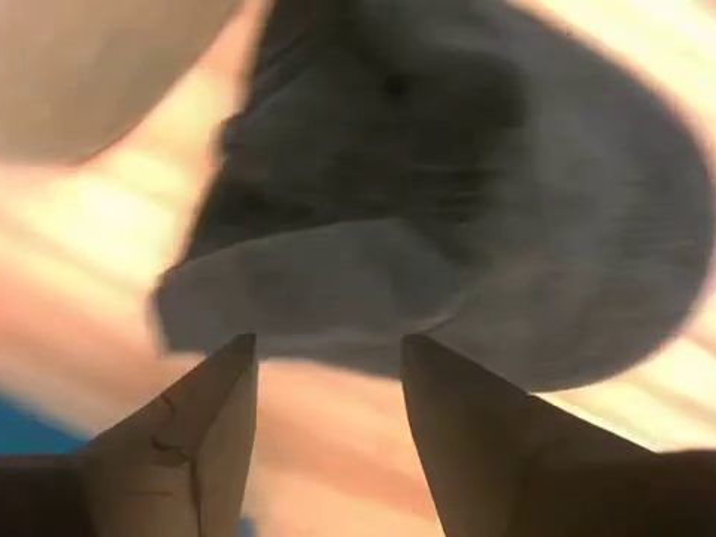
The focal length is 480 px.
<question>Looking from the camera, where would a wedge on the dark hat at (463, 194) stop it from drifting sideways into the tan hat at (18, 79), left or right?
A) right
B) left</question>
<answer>B) left</answer>
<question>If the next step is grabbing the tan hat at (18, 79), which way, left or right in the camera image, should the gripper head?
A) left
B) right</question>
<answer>A) left</answer>
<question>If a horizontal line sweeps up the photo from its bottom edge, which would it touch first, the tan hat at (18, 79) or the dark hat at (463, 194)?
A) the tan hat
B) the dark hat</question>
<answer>B) the dark hat</answer>
